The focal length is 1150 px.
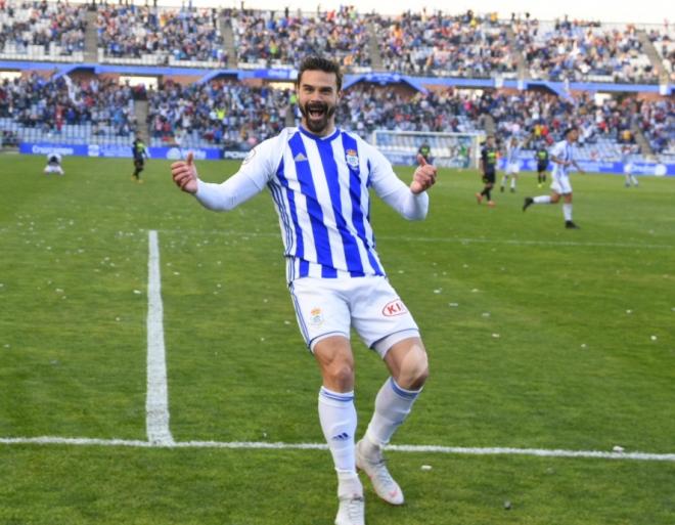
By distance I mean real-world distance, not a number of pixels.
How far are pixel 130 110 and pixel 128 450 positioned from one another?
206 feet

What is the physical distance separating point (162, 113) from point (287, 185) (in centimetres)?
6302

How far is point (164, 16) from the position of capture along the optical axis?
78.9 metres

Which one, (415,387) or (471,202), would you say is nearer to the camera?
(415,387)

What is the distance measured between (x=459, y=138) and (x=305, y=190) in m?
58.9

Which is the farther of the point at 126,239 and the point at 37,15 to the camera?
the point at 37,15

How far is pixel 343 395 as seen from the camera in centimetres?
580

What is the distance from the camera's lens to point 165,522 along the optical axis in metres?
5.61

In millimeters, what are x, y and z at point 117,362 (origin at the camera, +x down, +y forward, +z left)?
(819, 9359, 1801)

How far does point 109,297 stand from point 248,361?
373 centimetres

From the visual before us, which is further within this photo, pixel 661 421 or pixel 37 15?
pixel 37 15

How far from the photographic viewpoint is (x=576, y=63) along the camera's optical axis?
258 feet

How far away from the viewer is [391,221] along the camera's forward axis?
2514 centimetres

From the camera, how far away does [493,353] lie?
10406 millimetres

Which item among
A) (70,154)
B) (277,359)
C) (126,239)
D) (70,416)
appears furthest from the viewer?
(70,154)

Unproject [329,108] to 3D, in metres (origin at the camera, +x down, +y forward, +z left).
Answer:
(-0.83, 6.21, 0.04)

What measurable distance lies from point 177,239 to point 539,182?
2892 centimetres

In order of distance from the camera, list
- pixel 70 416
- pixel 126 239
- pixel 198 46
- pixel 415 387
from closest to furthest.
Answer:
pixel 415 387, pixel 70 416, pixel 126 239, pixel 198 46

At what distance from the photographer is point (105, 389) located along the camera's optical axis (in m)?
8.38

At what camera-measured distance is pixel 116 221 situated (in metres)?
22.4

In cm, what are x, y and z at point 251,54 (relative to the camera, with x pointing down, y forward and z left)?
(-1363, 7519, 567)

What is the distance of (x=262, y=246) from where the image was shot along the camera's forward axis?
62.7 ft

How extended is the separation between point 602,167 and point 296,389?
59912 mm
